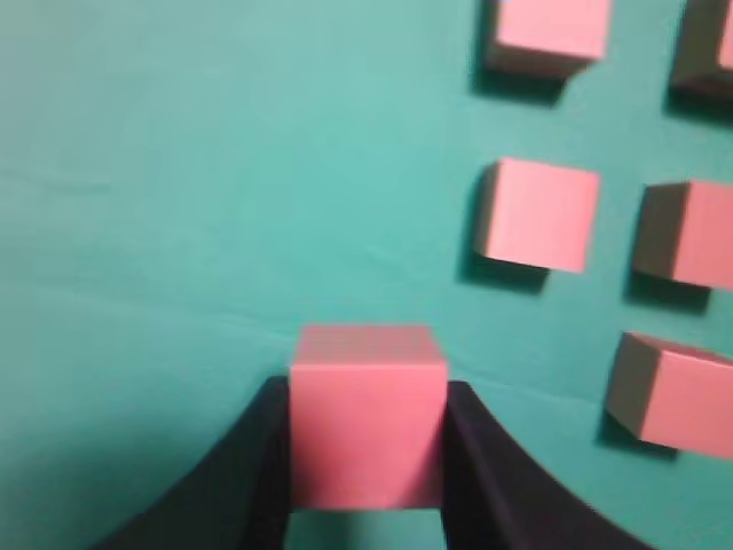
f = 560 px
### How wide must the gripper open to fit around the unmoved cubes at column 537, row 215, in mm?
36

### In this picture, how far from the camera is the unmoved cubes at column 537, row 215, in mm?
173

